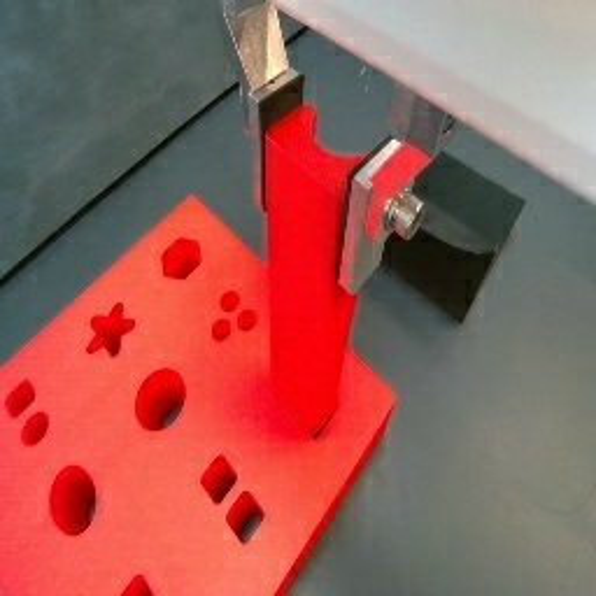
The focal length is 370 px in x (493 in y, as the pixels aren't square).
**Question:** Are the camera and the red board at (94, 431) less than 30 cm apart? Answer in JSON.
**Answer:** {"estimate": true}

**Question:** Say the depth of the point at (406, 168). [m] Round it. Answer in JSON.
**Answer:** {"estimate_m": 0.10}

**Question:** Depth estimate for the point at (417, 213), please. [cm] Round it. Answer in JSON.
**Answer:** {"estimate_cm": 10}

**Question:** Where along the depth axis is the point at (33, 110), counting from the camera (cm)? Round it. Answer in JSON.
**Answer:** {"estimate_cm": 37}

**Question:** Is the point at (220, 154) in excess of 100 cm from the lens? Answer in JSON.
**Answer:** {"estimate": false}

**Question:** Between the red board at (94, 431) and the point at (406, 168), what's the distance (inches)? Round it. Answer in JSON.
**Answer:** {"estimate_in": 9}

